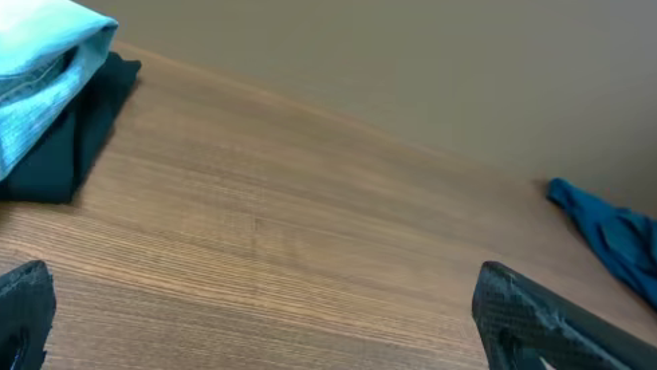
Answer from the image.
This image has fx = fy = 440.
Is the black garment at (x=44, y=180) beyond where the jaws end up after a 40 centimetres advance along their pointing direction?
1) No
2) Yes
1
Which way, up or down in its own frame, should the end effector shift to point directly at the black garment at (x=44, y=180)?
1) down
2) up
1
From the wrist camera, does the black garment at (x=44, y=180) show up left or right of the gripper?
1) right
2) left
2
